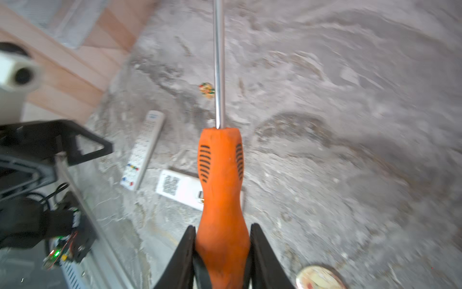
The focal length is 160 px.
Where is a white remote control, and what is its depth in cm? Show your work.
Location: (143, 149)
Opposite edges: (133, 146), (152, 153)
Span in the image = √((152 − 133)² + (153 − 146)²) = 20 px
Actual span ≈ 5.0 cm
Distance = focal length × actual span / span in the image = 160 × 5.0 / 20 = 40.0 cm
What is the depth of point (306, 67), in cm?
29.6
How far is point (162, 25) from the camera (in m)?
0.566
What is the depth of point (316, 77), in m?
0.282
